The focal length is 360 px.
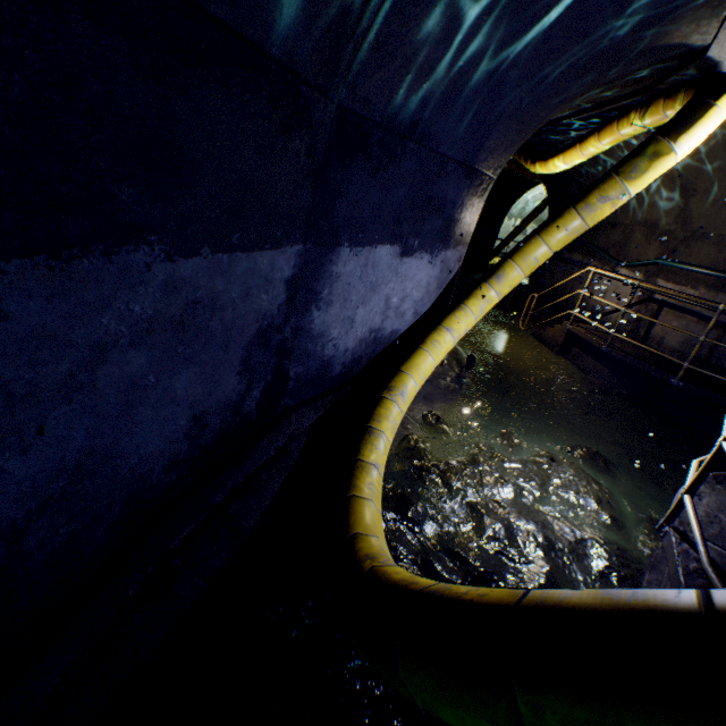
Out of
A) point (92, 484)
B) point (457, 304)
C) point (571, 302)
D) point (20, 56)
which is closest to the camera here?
point (20, 56)

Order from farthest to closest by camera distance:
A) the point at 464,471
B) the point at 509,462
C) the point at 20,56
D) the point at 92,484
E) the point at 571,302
the point at 571,302 > the point at 509,462 > the point at 464,471 > the point at 92,484 > the point at 20,56

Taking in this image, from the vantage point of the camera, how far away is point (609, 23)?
329cm

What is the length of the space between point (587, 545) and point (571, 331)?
19.5 ft

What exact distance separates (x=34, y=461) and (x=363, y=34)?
2842mm

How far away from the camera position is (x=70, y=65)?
1.09 meters

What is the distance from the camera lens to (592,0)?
118 inches

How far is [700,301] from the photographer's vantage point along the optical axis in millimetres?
5582

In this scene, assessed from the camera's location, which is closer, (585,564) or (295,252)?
(295,252)

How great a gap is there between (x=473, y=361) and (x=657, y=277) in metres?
4.95

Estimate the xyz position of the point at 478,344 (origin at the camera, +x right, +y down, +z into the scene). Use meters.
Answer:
(2.66, -0.43, 8.40)

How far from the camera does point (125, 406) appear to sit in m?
1.77

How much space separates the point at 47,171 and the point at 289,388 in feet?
8.14

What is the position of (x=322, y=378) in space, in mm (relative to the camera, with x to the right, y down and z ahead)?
(-424, 161, 3824)

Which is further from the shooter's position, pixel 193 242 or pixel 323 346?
pixel 323 346

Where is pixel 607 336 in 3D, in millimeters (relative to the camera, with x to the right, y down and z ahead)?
(5182, -565, 7695)

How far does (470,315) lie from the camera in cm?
480

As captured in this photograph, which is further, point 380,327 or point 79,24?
point 380,327

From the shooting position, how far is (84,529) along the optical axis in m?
1.72

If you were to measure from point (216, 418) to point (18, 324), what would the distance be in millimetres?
1423

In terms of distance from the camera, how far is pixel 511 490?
3.80m

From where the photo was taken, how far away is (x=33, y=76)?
1.02m

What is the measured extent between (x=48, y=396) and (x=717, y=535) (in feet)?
13.4
